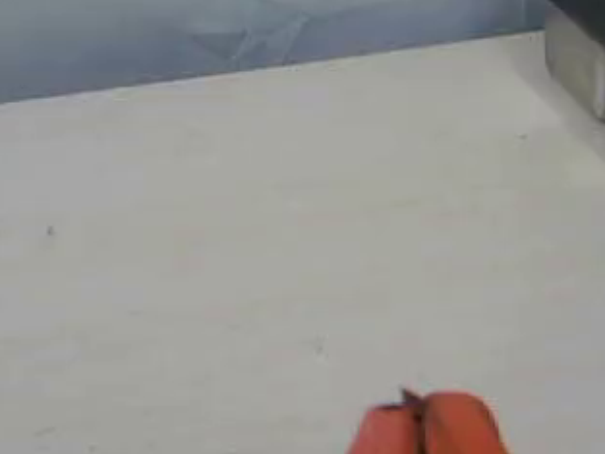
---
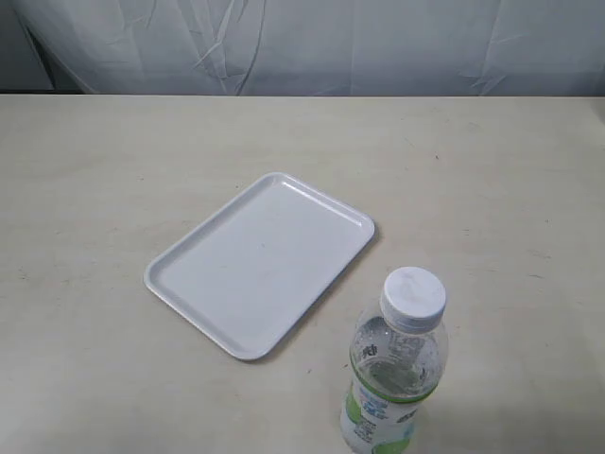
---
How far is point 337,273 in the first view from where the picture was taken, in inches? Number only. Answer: 18.2
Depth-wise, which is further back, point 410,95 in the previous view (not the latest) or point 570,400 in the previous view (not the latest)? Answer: point 410,95 in the previous view (not the latest)
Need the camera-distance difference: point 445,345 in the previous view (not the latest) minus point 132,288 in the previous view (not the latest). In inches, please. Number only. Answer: -2.5
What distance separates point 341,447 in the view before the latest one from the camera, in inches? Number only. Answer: 14.4
